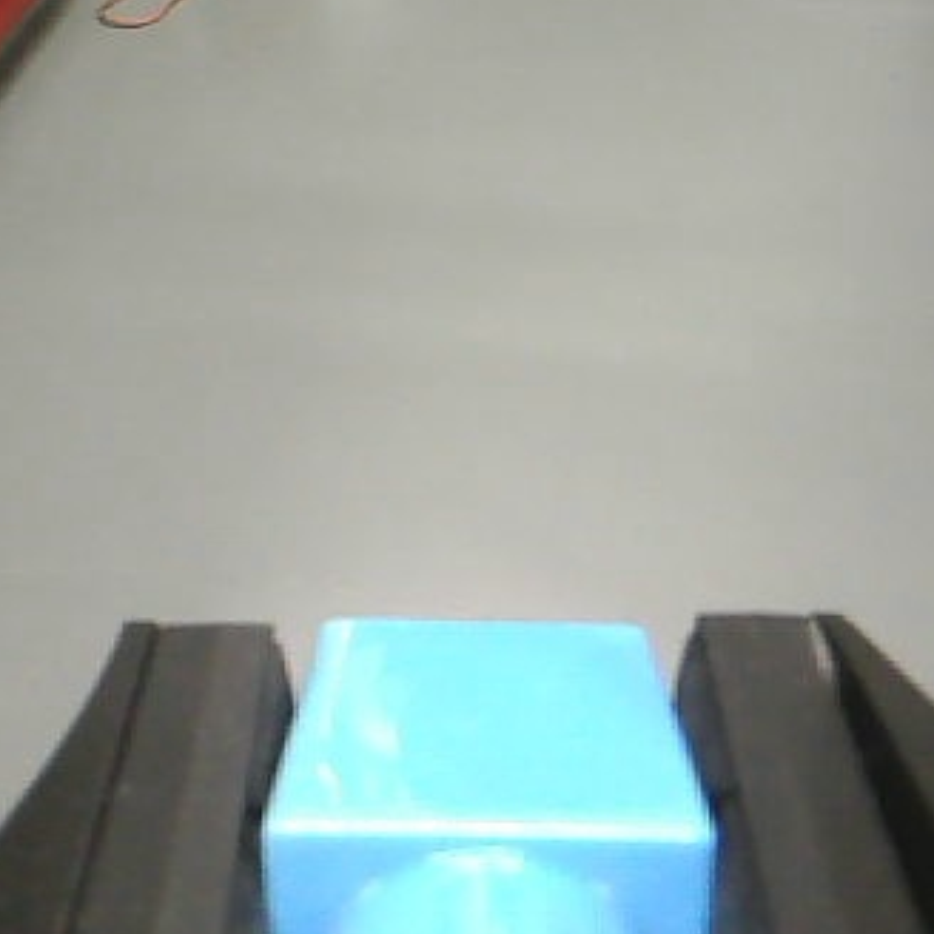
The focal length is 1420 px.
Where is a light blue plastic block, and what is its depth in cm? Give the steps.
Position in the image: (488, 830)
Edges: (265, 831), (712, 850)
Size in the image = sqrt((712 - 265)**2 + (850 - 831)**2) = 447 px
Physical size ~ 3.0 cm
Depth = focal length * physical size / size in the image = 1420 * 3.0 / 447 = 9.5 cm
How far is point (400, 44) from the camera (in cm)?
240.3
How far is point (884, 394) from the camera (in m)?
1.774
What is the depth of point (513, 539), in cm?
156.7
